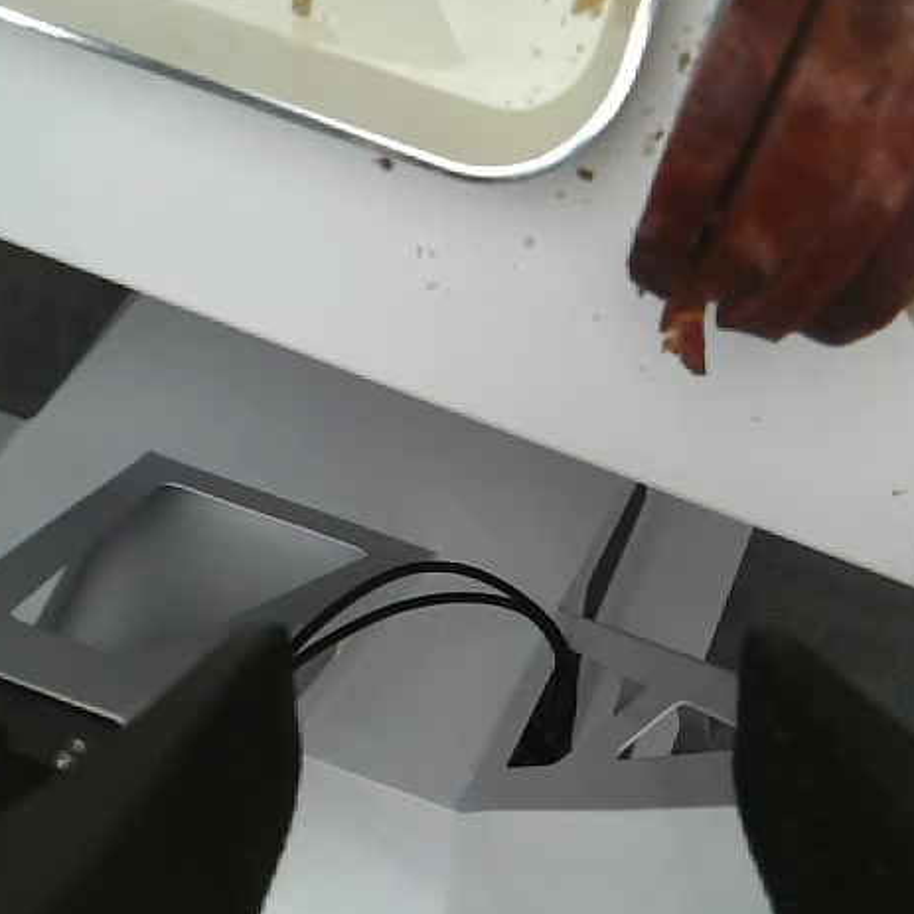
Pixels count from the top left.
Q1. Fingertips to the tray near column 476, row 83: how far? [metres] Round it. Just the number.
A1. 0.14

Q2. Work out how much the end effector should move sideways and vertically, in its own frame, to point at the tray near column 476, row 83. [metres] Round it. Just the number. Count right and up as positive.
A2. [-0.01, 0.07]

